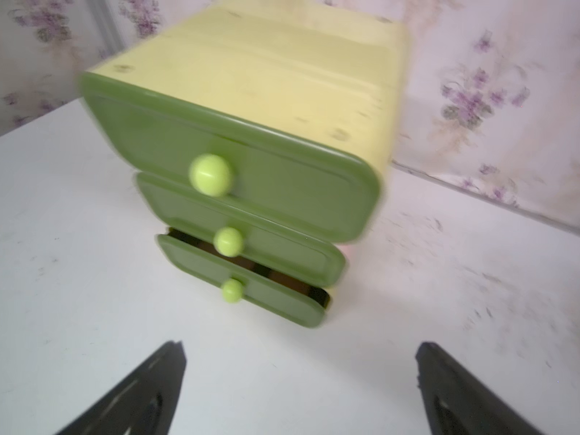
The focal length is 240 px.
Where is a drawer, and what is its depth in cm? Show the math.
Location: (308, 259)
Endpoints: (142, 193), (341, 272)
Size in the image = sqrt((341 - 142)^2 + (272 - 193)^2) = 214 px
True size: about 19.2 cm
Distance from the camera = focal length * true size / size in the image = 240 * 19.2 / 214 = 21.5 cm
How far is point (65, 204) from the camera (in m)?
0.361
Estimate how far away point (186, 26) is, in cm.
20.4
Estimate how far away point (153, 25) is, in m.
0.530
